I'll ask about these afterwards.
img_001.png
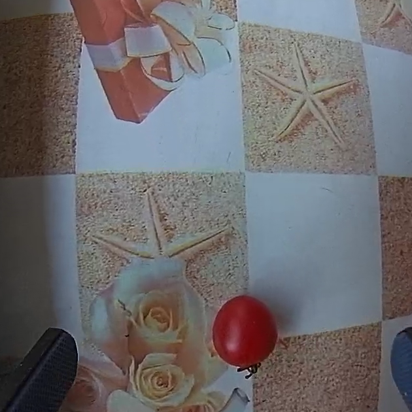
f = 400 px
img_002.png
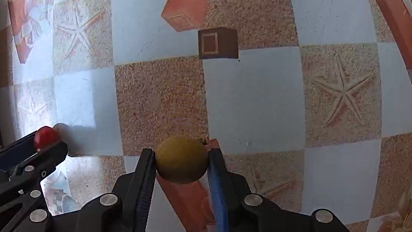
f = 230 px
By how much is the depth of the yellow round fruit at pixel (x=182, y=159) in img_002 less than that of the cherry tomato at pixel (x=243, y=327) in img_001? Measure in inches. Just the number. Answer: 0.9
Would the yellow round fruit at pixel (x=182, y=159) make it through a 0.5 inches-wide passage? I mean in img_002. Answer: no
